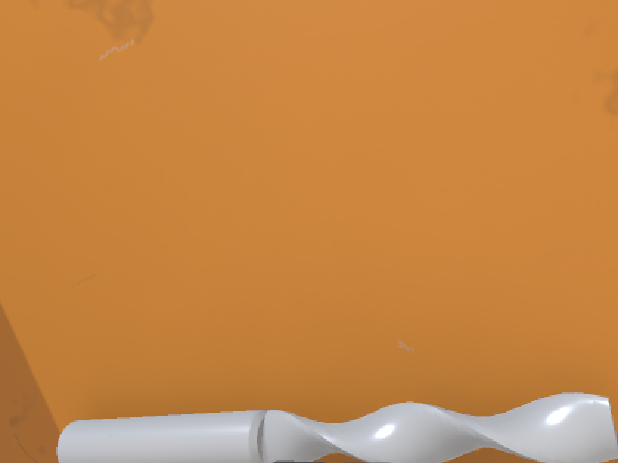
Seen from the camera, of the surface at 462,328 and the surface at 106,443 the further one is the surface at 106,443.
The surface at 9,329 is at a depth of 14.9 cm.
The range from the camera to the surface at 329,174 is 11.1 cm.
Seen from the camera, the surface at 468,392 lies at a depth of 10.7 cm.
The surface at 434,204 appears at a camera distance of 10.4 cm.
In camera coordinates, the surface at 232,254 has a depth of 12.1 cm.
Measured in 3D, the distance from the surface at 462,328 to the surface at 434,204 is 2.1 cm.
